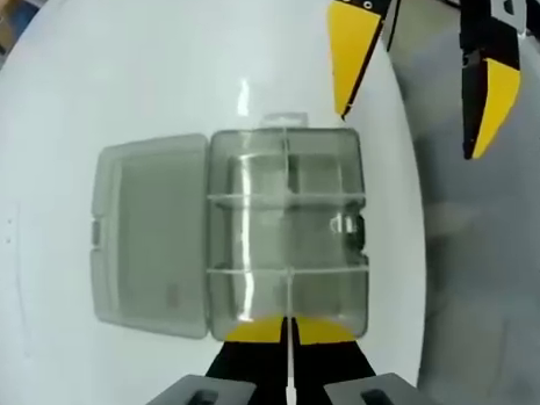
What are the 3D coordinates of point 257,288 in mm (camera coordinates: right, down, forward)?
(-12, 76, 210)

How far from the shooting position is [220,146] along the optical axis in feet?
0.64

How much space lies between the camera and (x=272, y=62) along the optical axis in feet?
0.83

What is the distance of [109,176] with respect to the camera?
0.20 m

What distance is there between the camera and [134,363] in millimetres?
199

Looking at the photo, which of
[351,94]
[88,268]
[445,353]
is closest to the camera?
[351,94]

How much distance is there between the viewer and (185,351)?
0.20 m

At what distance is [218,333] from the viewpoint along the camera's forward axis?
16.3cm

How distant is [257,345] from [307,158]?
17.9 centimetres

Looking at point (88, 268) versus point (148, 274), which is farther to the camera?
point (88, 268)

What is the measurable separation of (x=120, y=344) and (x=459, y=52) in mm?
485

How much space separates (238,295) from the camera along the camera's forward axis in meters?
0.21

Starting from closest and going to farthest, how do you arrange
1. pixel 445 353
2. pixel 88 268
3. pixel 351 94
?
pixel 351 94 < pixel 445 353 < pixel 88 268

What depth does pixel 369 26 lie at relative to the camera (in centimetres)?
7.5

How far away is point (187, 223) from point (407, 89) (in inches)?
11.32

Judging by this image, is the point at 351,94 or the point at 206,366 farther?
the point at 206,366

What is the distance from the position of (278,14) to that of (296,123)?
214 mm

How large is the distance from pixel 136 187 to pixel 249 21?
25.5 centimetres

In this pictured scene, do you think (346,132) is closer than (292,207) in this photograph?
Yes

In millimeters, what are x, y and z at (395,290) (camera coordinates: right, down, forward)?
(120, 84, 204)

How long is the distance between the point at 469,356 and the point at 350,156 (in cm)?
23.9

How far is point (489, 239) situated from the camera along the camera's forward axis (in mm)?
171

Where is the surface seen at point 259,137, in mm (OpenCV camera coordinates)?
(-9, -52, 194)
